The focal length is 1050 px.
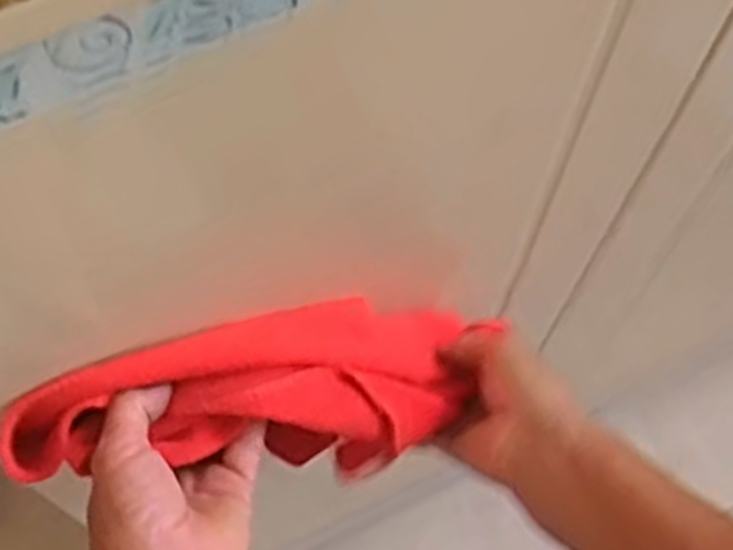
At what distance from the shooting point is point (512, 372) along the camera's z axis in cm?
55.0

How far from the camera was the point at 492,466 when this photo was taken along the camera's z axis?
0.540m

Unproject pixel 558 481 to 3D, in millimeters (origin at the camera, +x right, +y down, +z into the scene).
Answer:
(91, 98, 501)

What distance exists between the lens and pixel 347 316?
544 mm

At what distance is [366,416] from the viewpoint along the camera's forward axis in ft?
1.723

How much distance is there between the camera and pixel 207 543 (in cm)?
44.5

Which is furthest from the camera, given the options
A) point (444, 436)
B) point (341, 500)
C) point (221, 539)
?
point (341, 500)

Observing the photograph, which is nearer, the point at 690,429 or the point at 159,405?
the point at 159,405

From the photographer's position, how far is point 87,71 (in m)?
0.292

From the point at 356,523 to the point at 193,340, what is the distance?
0.928m

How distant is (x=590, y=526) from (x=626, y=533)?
1.9cm

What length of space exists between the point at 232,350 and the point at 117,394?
0.057 meters

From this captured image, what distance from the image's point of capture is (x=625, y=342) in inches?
56.38

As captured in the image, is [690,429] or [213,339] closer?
[213,339]

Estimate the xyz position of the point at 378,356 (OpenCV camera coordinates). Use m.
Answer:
(0.006, 0.043, 0.554)

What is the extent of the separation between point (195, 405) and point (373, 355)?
10.4 centimetres

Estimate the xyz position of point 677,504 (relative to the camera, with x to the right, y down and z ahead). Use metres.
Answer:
(0.135, 0.100, 0.460)

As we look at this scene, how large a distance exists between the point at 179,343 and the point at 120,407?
0.133ft

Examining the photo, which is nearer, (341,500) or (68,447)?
(68,447)

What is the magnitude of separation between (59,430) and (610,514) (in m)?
0.254

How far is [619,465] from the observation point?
484mm

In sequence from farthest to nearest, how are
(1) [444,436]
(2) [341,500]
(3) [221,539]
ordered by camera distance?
(2) [341,500] → (1) [444,436] → (3) [221,539]

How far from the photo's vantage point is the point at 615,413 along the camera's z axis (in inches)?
55.69
